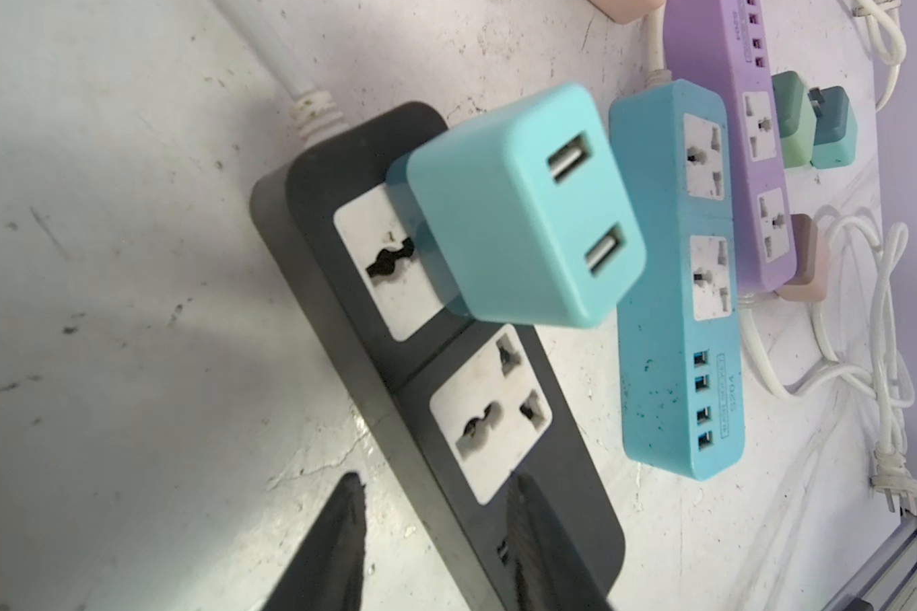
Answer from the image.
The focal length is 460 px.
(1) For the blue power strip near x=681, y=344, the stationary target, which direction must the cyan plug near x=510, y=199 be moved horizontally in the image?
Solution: Right.
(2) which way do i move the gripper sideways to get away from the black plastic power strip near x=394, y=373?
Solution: Right.
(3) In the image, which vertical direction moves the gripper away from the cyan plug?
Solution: Down.
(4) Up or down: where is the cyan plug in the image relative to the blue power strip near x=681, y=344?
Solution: Up.
